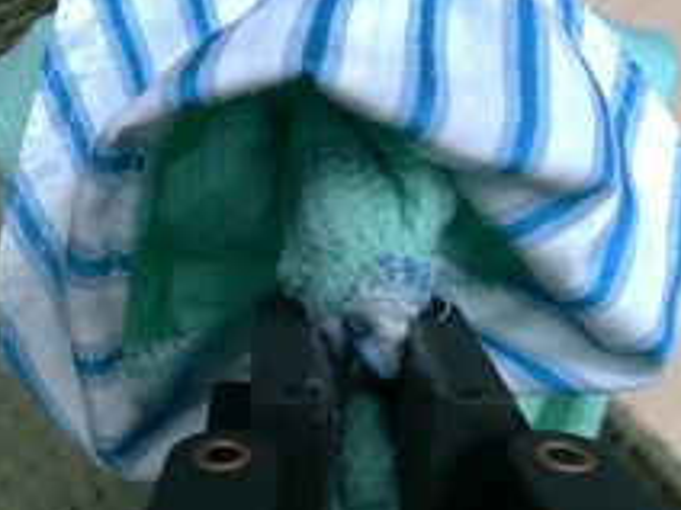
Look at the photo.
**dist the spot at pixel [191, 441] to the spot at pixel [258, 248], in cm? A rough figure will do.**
Around 5 cm.

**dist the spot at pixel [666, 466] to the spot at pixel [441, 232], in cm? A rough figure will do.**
Around 10 cm.

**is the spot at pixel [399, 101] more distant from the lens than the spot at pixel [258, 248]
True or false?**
false

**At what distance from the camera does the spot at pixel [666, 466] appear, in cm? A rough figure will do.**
Roughly 17 cm from the viewpoint.

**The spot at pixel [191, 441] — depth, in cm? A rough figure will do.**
Roughly 7 cm.

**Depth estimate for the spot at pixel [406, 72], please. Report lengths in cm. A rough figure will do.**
About 9 cm.

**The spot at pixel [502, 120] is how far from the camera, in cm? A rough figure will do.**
9 cm.

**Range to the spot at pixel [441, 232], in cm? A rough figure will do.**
10 cm from the camera.

